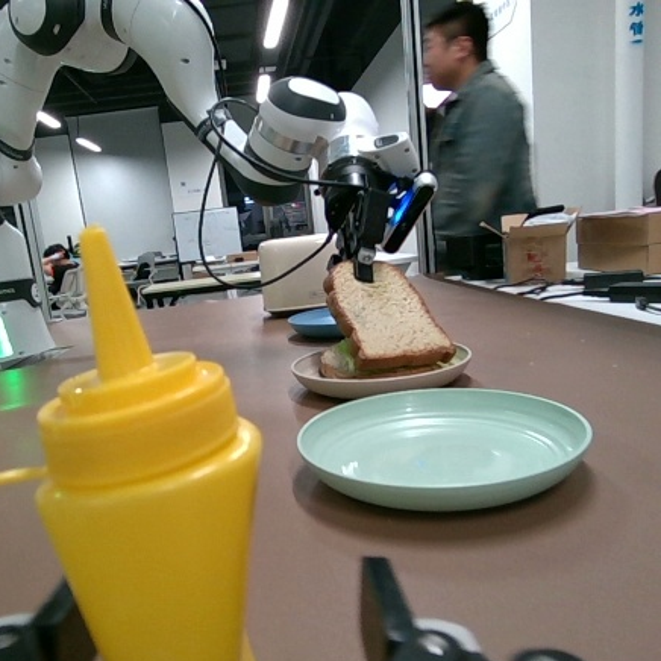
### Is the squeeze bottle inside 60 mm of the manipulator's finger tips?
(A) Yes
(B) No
(B)

